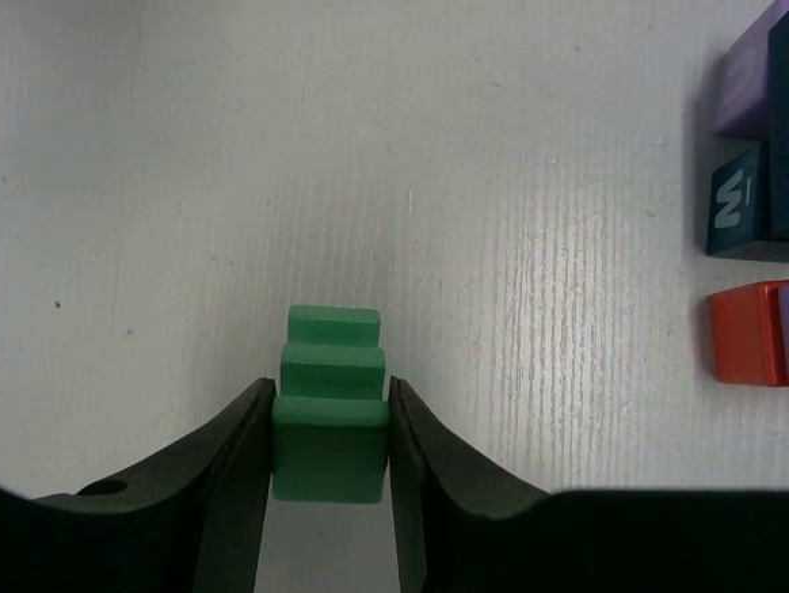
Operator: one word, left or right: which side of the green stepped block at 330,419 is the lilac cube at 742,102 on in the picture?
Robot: Right
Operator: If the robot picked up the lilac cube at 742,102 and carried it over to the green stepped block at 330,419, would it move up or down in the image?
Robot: Down
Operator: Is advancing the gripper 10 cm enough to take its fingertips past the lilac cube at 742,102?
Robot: Yes
